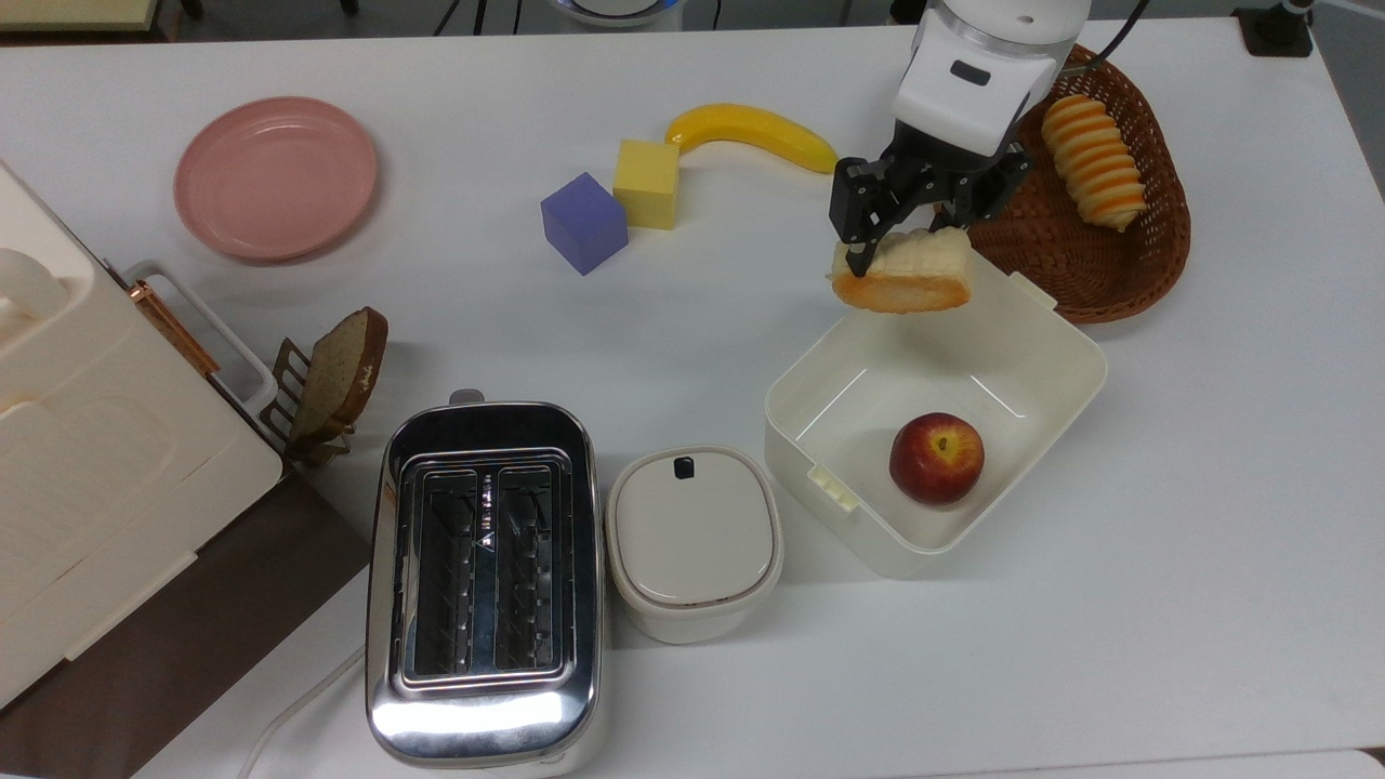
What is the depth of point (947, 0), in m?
0.535
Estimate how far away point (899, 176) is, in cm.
63.4
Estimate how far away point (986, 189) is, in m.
0.705
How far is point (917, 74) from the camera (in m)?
0.527
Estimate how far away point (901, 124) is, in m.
0.617
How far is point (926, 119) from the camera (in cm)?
53.0
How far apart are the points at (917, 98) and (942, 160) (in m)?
0.087
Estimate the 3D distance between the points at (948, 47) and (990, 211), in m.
0.189
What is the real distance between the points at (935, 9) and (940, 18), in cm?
0.9
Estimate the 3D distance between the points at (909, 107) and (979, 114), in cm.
3.8
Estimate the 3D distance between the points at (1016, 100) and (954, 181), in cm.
12.9
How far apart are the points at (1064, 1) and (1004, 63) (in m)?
0.041
